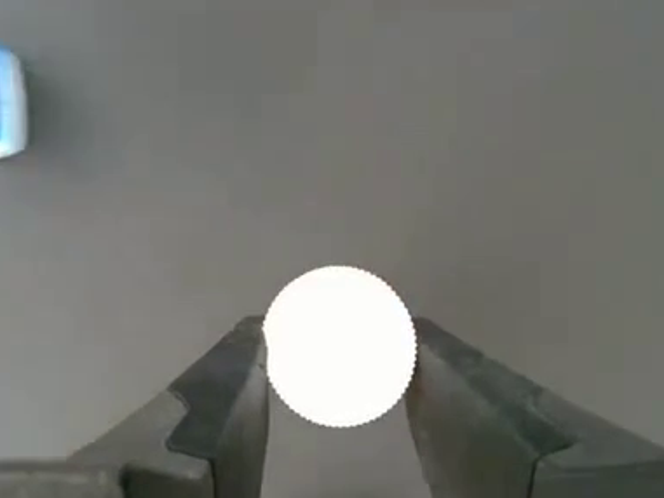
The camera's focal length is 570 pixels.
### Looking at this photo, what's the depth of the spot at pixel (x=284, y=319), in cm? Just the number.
9.7

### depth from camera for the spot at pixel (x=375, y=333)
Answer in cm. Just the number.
9.7

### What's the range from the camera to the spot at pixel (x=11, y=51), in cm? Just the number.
25.7

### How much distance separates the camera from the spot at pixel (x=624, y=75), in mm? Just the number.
200

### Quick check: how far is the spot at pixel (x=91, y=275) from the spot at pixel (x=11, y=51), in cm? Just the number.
11.6

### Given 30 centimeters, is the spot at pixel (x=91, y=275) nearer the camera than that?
Yep

